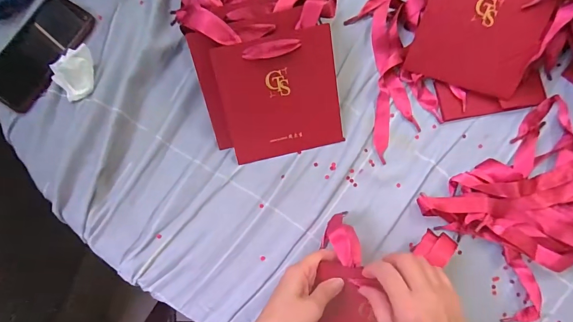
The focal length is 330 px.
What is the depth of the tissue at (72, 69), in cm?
41.8
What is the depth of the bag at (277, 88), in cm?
39.6
